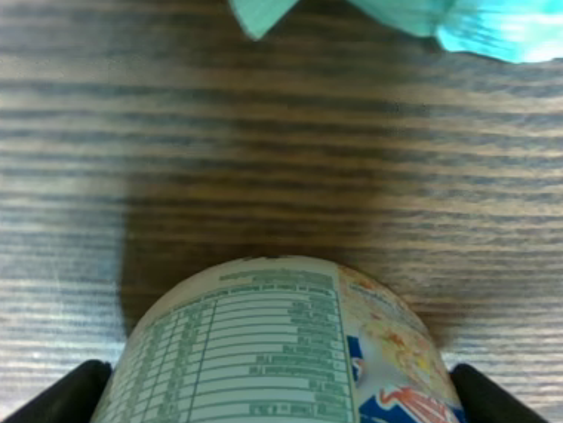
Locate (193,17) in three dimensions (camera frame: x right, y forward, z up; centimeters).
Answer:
(-1.4, 7.8, 3.1)

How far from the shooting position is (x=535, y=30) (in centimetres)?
6.8

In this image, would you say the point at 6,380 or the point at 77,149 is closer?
the point at 77,149

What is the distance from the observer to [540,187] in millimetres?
88

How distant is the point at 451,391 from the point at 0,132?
0.091 m

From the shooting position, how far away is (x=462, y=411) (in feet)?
0.262

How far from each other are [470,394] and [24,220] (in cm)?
8.8

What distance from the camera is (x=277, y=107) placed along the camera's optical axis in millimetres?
84

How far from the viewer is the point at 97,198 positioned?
0.301 feet

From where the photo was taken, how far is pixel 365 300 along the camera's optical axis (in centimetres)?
8.5

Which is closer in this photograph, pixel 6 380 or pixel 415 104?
pixel 415 104

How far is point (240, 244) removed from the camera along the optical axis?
0.312 ft

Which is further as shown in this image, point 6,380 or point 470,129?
point 6,380

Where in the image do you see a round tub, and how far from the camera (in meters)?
(280, 377), 0.066 meters

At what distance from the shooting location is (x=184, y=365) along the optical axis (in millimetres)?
72

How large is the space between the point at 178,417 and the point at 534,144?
0.073 m

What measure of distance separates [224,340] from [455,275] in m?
0.050

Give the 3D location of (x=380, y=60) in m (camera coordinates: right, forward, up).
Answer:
(0.016, 0.080, 0.025)
